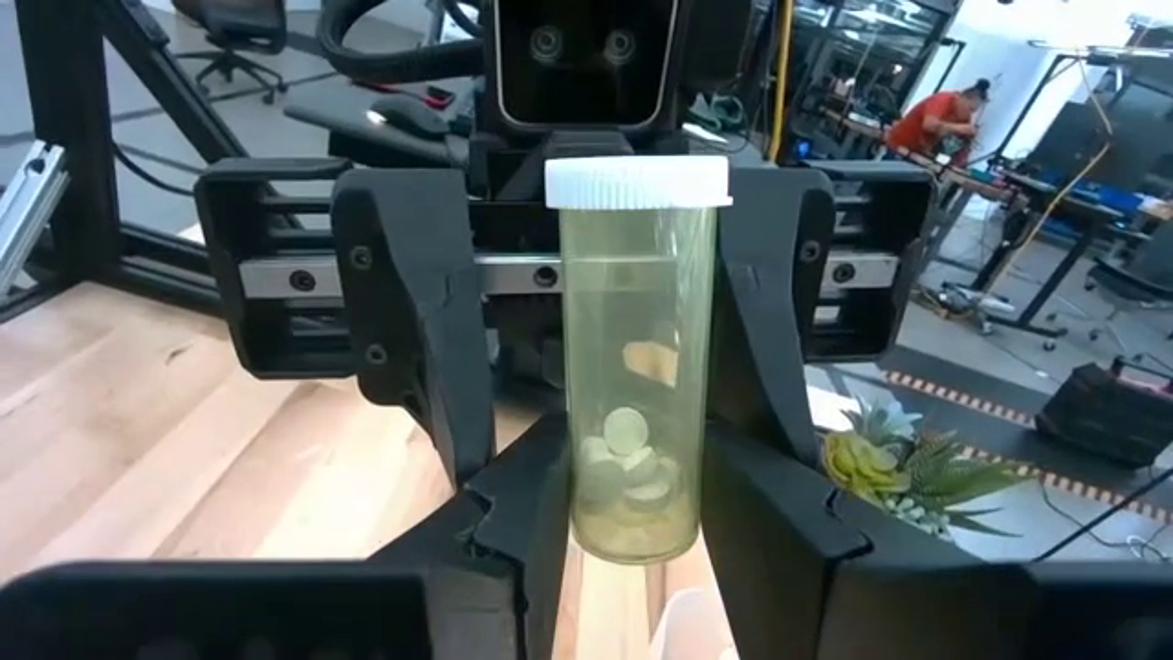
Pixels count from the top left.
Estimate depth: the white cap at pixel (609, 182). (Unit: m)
Approx. 0.079 metres.
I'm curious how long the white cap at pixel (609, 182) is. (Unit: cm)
Approx. 2.5 centimetres.
